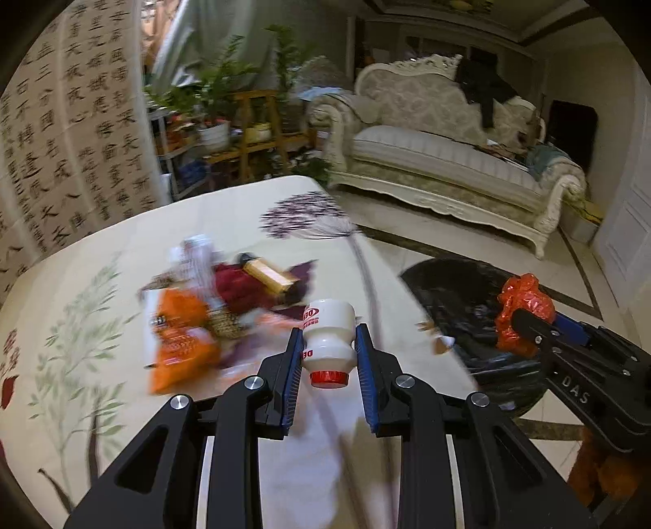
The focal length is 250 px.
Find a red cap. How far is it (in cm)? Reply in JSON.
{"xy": [329, 380], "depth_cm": 10.2}
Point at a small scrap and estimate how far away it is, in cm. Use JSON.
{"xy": [442, 342], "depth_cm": 17.6}
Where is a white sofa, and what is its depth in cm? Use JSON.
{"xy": [448, 151], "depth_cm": 120.4}
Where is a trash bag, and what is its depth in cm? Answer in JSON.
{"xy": [460, 297], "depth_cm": 39.3}
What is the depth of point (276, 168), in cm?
129.4
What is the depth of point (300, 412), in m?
0.142
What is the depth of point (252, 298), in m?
0.185
